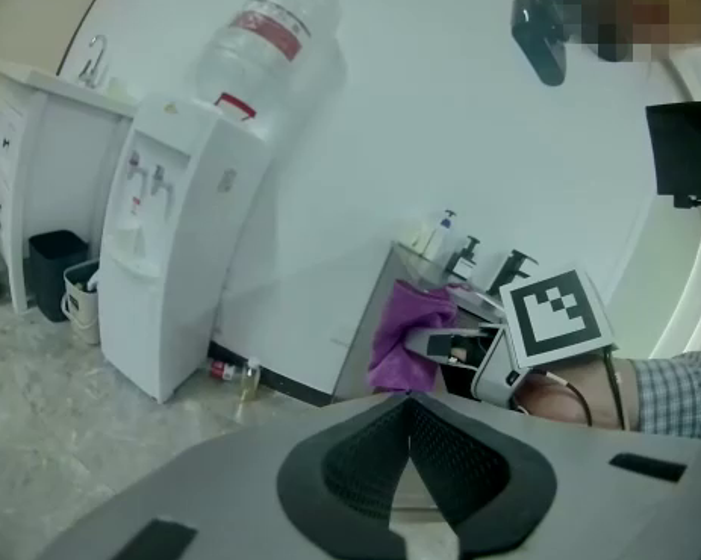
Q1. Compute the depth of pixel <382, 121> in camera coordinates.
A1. 63.4 centimeters.

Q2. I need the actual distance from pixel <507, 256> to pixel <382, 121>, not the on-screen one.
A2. 63.6 centimeters.

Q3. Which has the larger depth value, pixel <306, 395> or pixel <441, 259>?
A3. Pixel <306, 395>.

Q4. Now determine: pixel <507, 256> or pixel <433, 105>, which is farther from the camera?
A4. Pixel <507, 256>.

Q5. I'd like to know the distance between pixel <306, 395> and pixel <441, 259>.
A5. 77.2 centimeters.

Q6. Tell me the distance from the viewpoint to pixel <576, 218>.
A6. 61.7 centimeters.

